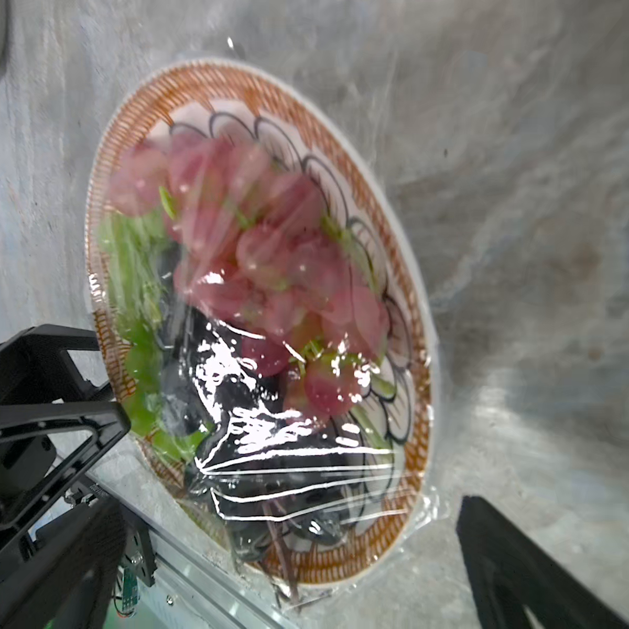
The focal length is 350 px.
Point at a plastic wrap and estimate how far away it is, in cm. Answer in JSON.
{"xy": [258, 291], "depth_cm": 11.4}
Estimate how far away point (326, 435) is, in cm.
12.4
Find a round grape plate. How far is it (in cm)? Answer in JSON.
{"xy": [209, 97], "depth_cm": 12.2}
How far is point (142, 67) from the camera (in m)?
0.198
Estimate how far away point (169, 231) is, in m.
0.142
